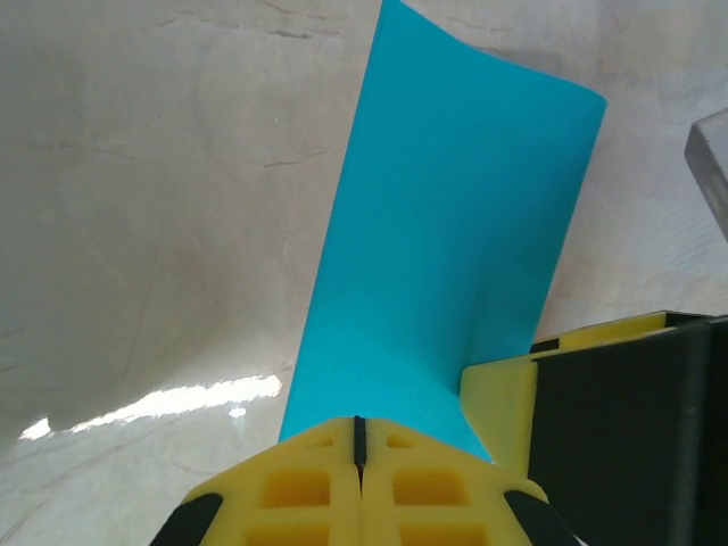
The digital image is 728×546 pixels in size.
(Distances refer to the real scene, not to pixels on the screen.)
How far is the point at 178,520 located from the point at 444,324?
0.364ft

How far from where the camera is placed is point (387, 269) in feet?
0.431

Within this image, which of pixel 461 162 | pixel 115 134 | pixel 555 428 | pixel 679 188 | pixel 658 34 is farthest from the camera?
pixel 679 188

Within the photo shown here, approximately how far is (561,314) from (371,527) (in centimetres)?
18.3

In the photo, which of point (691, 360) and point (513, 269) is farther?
point (513, 269)

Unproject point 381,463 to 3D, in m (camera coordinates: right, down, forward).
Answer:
(0.004, 0.030, 0.070)

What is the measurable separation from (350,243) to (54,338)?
0.070m

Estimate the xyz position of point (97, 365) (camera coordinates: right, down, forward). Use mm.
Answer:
(-53, 18, 90)

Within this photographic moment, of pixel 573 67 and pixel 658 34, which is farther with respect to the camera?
pixel 658 34

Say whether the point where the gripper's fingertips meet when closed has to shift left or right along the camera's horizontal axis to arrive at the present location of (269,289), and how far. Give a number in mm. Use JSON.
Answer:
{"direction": "left", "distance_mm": 22}

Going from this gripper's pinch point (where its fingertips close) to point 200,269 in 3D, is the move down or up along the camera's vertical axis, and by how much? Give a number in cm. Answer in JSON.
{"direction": "up", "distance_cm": 3.6}

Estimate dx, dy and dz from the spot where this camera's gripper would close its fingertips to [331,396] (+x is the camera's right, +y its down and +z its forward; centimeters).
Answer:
(-0.8, 0.1, 3.9)

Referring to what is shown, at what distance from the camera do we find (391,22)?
0.110 meters

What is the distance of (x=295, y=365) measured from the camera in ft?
0.398

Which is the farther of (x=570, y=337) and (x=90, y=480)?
(x=570, y=337)

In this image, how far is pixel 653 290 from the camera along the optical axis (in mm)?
281

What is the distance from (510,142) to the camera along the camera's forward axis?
149mm

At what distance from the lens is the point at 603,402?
0.347 feet

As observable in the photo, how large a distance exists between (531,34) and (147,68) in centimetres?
12.0

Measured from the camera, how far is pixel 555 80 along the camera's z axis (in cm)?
15.5

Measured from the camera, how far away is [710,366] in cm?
9.7

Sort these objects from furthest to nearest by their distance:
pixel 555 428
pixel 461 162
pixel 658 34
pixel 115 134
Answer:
1. pixel 658 34
2. pixel 461 162
3. pixel 555 428
4. pixel 115 134

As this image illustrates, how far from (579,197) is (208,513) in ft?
0.615

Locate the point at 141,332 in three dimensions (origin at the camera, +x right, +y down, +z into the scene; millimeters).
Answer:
(-45, 12, 93)

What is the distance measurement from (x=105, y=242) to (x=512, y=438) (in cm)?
10.9

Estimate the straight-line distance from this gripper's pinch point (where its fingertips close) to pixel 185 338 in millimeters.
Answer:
45

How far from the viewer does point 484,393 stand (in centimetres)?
13.9
